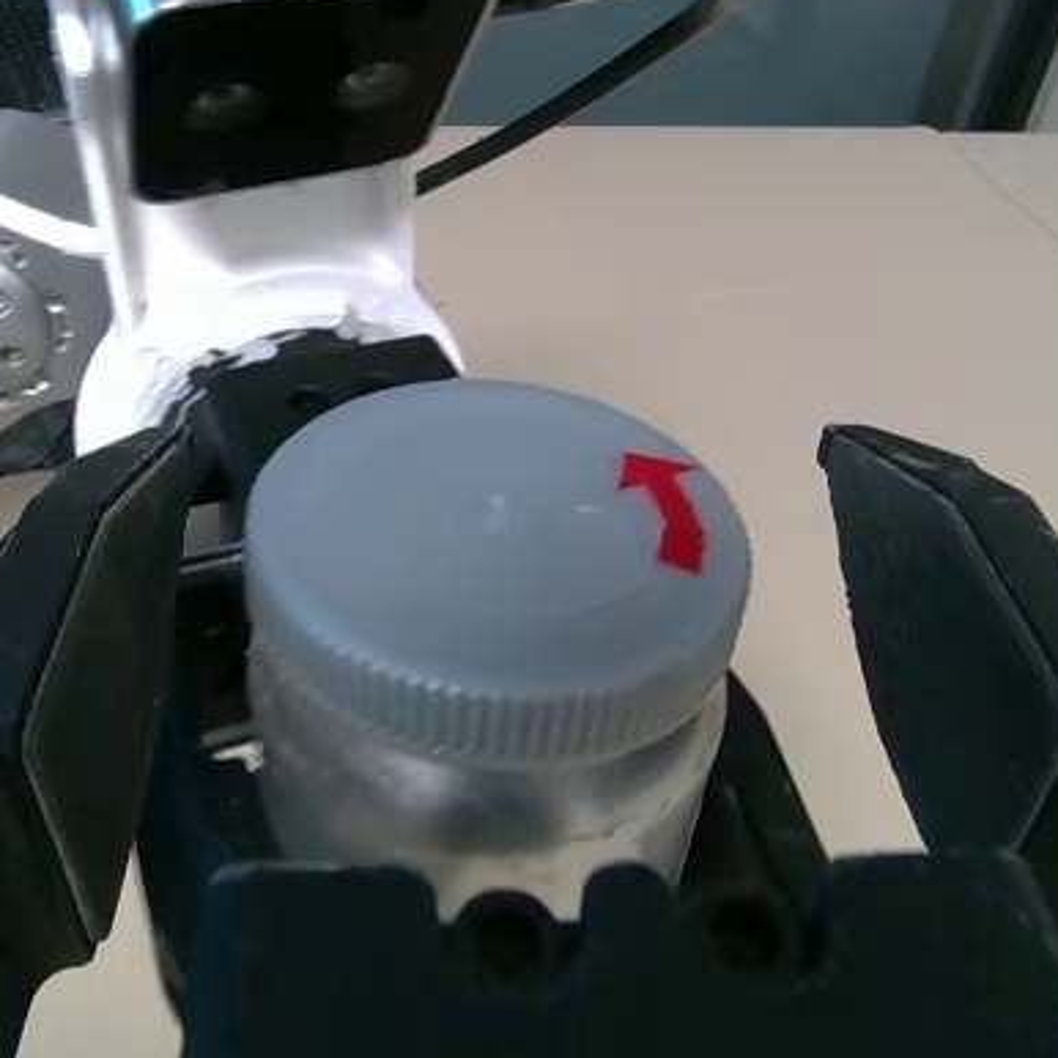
Input: I want to know how far the round grey cap at (497, 568) is from the camera.
Output: 107 mm.
Input: Give me the width of the round grey cap at (497, 568), please.
Output: 50 mm.
